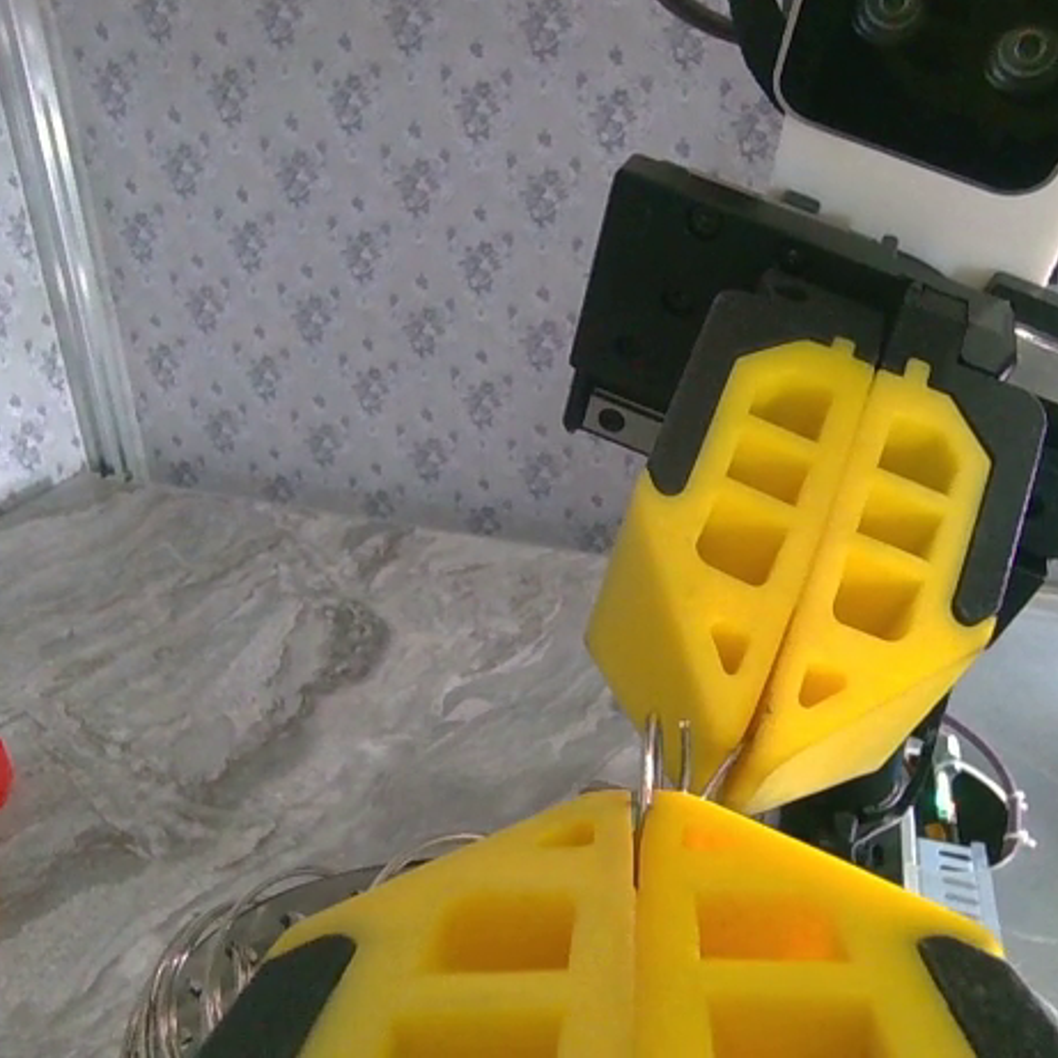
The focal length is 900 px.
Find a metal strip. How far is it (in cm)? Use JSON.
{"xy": [28, 58], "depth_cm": 78.9}
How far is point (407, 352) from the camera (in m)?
0.856
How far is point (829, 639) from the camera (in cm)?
11.4
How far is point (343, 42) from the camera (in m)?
0.747
